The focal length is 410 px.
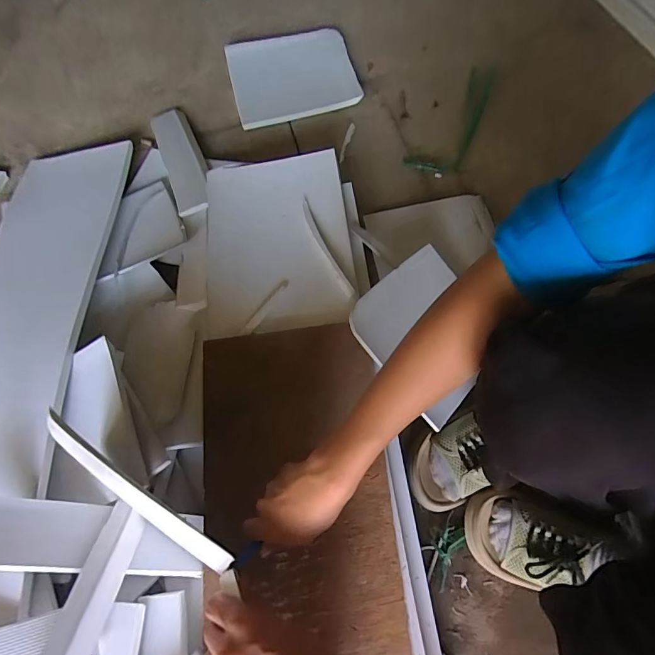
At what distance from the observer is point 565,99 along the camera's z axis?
78.0 cm

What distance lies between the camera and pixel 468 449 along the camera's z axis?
515 millimetres

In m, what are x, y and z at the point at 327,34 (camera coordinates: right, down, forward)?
(0.001, -0.620, 0.899)

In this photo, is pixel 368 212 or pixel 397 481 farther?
pixel 368 212

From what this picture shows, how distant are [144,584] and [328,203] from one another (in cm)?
56.2

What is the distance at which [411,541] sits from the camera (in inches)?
19.69

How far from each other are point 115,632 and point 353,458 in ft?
1.16

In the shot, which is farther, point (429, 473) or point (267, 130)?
point (267, 130)

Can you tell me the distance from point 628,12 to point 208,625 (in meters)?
1.35

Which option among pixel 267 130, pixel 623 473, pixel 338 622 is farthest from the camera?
pixel 267 130

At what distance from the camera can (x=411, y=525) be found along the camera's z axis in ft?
1.67

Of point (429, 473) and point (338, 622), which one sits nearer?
point (338, 622)

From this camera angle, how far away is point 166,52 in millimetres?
847

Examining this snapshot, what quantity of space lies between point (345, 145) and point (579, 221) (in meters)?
0.65

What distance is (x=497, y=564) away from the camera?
0.49m

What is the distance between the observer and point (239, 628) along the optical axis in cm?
28.8

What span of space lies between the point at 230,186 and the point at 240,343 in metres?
0.28

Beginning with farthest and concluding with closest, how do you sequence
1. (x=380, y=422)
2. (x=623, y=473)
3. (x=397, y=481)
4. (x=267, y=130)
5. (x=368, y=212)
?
(x=267, y=130)
(x=368, y=212)
(x=397, y=481)
(x=380, y=422)
(x=623, y=473)

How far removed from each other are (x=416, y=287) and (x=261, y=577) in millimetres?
402

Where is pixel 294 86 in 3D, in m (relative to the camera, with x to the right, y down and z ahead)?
(-0.079, -0.583, 1.024)

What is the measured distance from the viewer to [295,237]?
648 millimetres

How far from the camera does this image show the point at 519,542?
18.81 inches

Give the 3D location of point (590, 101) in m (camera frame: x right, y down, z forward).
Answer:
(0.510, -0.437, 0.795)
